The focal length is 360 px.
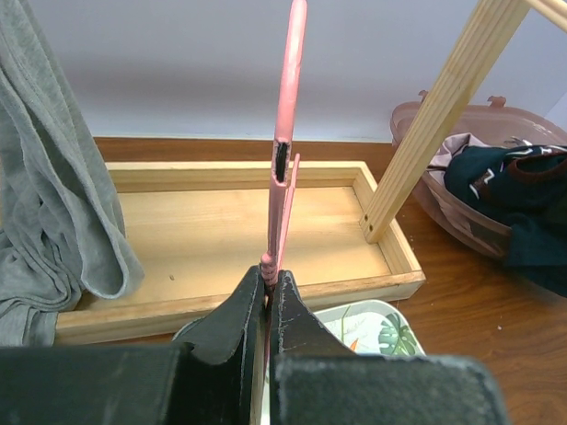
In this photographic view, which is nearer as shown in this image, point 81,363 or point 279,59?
point 81,363

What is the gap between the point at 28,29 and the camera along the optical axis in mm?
210

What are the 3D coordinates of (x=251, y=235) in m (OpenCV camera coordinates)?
(-0.046, 0.033, 0.526)

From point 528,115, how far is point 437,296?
0.49m

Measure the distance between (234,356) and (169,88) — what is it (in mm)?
622

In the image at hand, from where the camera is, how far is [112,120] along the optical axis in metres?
0.63

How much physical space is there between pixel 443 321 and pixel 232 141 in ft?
1.52

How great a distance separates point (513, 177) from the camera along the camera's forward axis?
515mm

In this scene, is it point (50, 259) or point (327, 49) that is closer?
point (50, 259)

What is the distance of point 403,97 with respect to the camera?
2.381 ft

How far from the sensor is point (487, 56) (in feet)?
1.10

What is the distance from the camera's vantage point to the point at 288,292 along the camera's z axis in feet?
0.37

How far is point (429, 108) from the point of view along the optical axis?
0.41 m

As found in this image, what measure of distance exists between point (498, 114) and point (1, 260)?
33.99 inches

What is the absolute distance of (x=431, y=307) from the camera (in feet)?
1.68

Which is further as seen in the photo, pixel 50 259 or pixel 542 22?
pixel 542 22

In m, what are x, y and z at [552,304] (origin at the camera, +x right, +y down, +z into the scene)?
(0.433, 0.147, 0.559)
